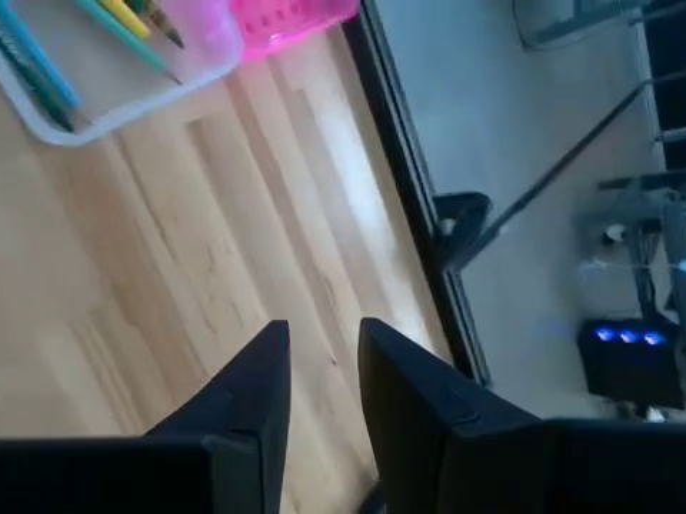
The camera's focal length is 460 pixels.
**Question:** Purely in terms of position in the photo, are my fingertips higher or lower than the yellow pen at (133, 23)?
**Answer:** Lower.

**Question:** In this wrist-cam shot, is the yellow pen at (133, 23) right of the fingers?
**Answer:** No.

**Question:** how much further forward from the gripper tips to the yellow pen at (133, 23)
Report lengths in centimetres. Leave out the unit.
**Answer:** 20.0

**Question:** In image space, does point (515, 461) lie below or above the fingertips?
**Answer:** Below.

